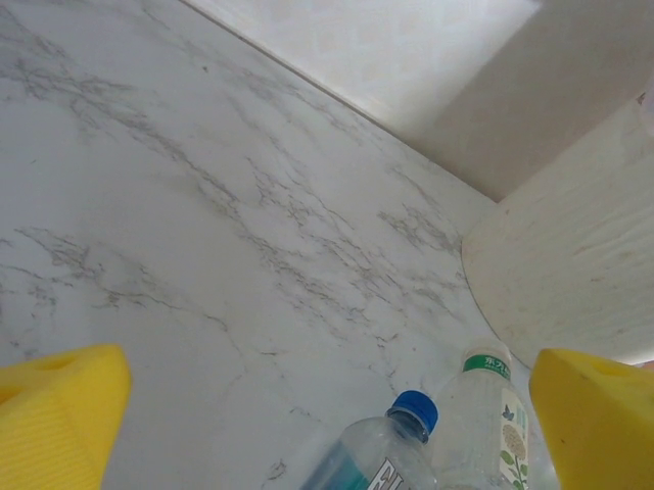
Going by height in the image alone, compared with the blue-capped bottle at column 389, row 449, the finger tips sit higher.
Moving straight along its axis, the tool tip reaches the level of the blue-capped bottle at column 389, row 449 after 7cm.
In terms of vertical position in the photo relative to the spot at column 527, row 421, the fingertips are further up.
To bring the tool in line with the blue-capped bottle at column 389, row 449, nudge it right.
